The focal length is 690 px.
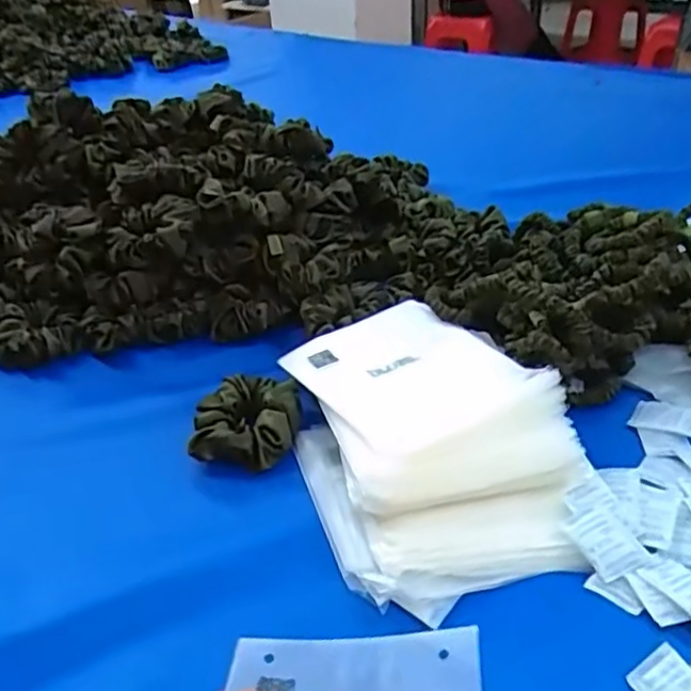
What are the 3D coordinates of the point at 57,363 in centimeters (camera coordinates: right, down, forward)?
(-26.7, 1.6, 63.5)

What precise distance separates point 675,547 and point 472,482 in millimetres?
128

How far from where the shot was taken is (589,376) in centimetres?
57.5

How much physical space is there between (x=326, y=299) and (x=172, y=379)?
0.157 m

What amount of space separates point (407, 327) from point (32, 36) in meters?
1.481

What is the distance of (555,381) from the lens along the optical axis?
49.0 cm

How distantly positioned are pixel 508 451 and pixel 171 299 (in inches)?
14.82

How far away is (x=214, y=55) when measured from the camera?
1708 mm

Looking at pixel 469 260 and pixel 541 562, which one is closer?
pixel 541 562

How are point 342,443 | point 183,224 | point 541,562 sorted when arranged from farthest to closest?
point 183,224
point 342,443
point 541,562

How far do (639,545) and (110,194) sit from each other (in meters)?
0.577

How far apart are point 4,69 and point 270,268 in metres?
1.255

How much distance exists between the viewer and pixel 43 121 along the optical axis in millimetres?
757

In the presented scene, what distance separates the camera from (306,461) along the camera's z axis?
1.706 ft

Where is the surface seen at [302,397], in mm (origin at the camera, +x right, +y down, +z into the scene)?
(-35, 42, 555)

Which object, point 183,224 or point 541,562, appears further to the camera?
point 183,224

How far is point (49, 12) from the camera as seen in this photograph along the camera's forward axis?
1.725 meters

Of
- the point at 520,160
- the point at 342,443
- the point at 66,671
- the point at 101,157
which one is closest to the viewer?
the point at 66,671

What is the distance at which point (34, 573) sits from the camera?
44.4 cm

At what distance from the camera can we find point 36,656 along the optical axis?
0.392 metres

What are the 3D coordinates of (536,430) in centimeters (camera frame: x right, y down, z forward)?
(13.0, 5.8, 46.6)

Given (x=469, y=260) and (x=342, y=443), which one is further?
(x=469, y=260)

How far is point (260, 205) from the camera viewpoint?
65.5 cm
